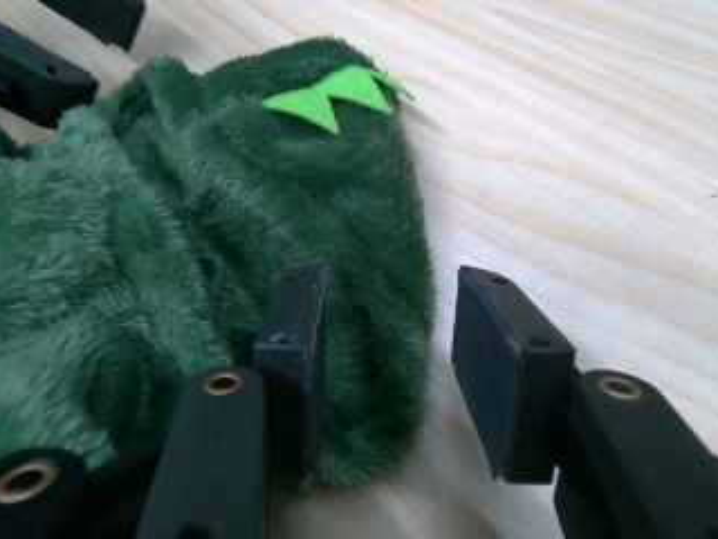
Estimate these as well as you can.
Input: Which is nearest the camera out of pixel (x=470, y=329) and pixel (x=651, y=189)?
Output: Pixel (x=470, y=329)
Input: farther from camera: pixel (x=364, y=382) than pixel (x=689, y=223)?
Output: No
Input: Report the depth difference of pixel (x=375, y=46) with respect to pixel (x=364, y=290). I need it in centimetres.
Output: 7.7 centimeters
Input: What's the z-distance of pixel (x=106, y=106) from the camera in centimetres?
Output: 14.5 centimeters
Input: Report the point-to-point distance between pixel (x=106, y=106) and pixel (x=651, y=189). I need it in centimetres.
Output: 16.3 centimeters
